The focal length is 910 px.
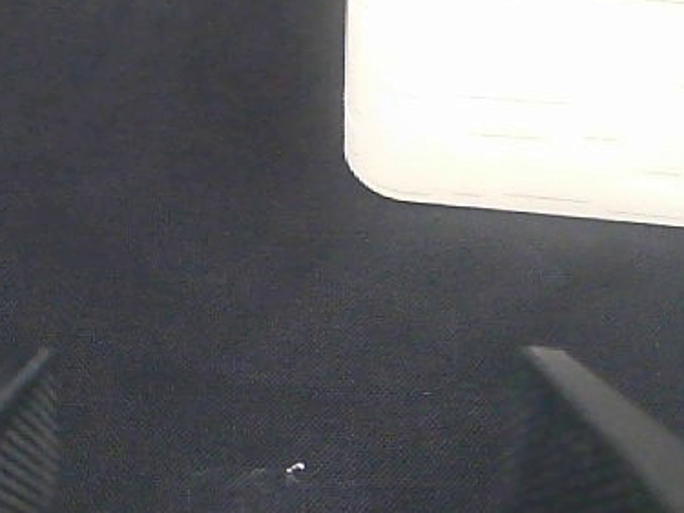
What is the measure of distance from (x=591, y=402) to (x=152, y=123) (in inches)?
15.21

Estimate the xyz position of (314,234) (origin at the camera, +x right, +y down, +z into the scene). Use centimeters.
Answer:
(-1.3, -1.0, 42.9)

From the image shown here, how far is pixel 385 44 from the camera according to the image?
1.176 feet

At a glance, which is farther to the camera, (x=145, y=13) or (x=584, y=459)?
(x=145, y=13)

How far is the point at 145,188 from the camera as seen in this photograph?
0.44m

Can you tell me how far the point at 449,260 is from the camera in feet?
1.40

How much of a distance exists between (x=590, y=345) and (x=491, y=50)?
0.457 feet

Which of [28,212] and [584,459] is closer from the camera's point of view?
[584,459]

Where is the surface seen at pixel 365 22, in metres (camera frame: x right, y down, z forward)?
(0.010, -0.092, 0.356)

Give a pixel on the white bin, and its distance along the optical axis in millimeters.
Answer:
(591, 46), 345 millimeters

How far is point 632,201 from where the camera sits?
430 mm

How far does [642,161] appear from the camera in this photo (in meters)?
0.40

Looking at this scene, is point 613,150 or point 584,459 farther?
point 613,150

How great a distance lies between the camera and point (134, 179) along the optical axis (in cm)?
43.9

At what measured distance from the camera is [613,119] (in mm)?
380

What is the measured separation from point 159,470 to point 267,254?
109 mm

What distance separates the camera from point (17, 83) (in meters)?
0.47

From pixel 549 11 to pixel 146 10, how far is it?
264mm
